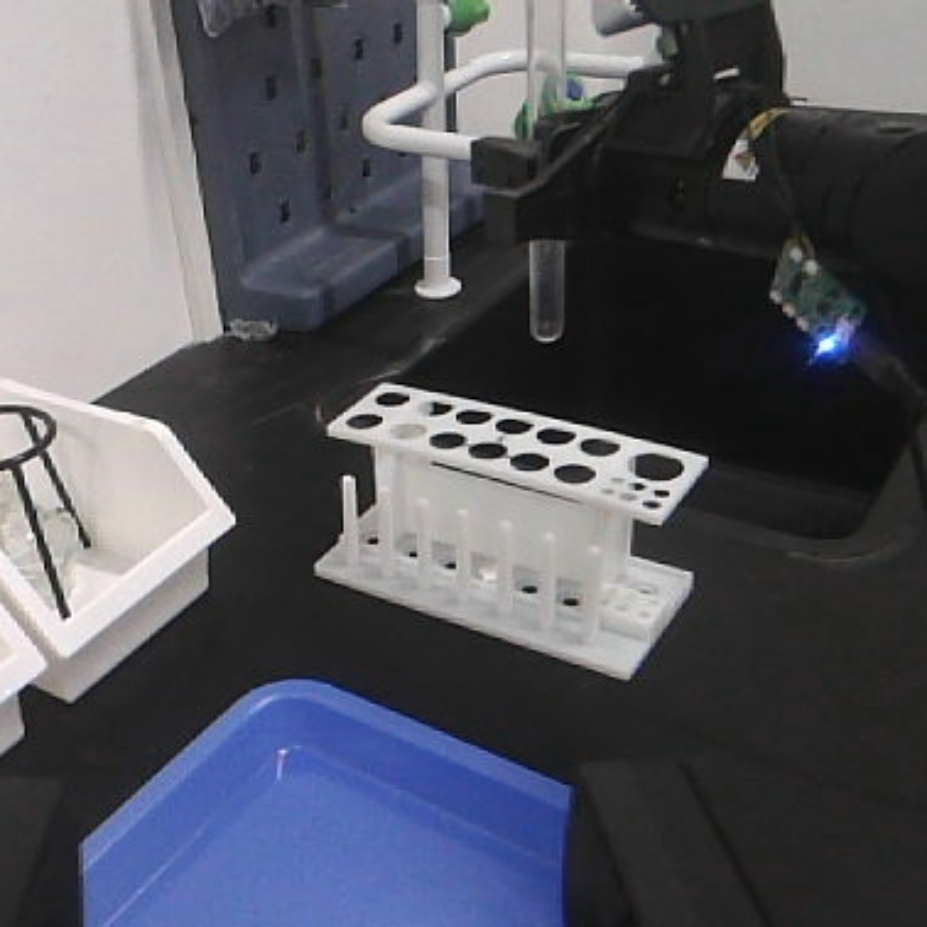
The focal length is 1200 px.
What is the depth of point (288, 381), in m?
1.022
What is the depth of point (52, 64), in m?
0.905
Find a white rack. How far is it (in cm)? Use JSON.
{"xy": [506, 513], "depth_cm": 70.6}
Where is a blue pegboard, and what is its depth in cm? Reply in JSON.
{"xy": [310, 207], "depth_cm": 115.9}
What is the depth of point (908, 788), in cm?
60.2
